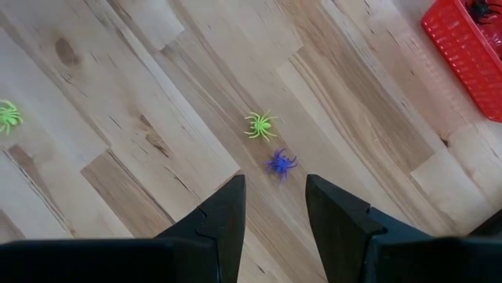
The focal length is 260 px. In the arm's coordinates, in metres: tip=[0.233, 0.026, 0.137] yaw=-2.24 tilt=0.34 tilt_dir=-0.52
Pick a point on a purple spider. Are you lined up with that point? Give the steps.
Purple spider: pixel (281, 163)
Going straight down, the gripper lands at: (273, 156)
Offset right in the picture ≈ 0.008 m
Offset up in the picture ≈ -0.007 m
Picture right, in the arm's axes = (cos(yaw), sin(yaw)) = (cos(-2.24), sin(-2.24)) = (-0.620, -0.784)
Picture up, in the arm's axes = (-sin(yaw), cos(yaw)) = (0.784, -0.620)
Move = offset right × picture right + offset up × picture up = 0.008 × (-0.620, -0.784) + (-0.007) × (0.784, -0.620) = (-0.010, -0.002) m
Goal = tip + move = (0.233, 0.026) + (-0.010, -0.002) = (0.223, 0.024) m
Length of the move = √((-0.010)² + (-0.002)²) = 0.010 m
Lined up (within 0.02 m)? 0.010 < 0.02, so yes
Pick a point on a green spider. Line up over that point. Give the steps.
Green spider: pixel (260, 125)
Going straight down, the gripper lands at: (273, 156)
Offset right in the picture ≈ -0.013 m
Offset up in the picture ≈ 0.031 m
Picture right, in the arm's axes = (cos(yaw), sin(yaw)) = (cos(-2.24), sin(-2.24)) = (-0.620, -0.784)
Picture up, in the arm's axes = (-sin(yaw), cos(yaw)) = (0.784, -0.620)
Move = offset right × picture right + offset up × picture up = -0.013 × (-0.620, -0.784) + 0.031 × (0.784, -0.620) = (0.032, -0.009) m
Goal = tip + move = (0.233, 0.026) + (0.032, -0.009) = (0.265, 0.017) m
Length of the move = √(0.032² + (-0.009)²) = 0.033 m
Lined up to begin with (within 0.02 m)? 0.033 ≥ 0.02, so no
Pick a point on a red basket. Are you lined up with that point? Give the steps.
Red basket: pixel (467, 42)
Going straight down, the gripper lands at: (273, 156)
Offset right in the picture ≈ 0.164 m
Offset up in the picture ≈ 0.103 m
Picture right, in the arm's axes = (cos(yaw), sin(yaw)) = (cos(-2.24), sin(-2.24)) = (-0.620, -0.784)
Picture up, in the arm's axes = (-sin(yaw), cos(yaw)) = (0.784, -0.620)
Move = offset right × picture right + offset up × picture up = 0.164 × (-0.620, -0.784) + 0.103 × (0.784, -0.620) = (-0.021, -0.192) m
Goal = tip + move = (0.233, 0.026) + (-0.021, -0.192) = (0.212, -0.166) m
Length of the move = √((-0.021)² + (-0.192)²) = 0.193 m
Lined up (within 0.02 m)? 0.193 ≥ 0.02, so no
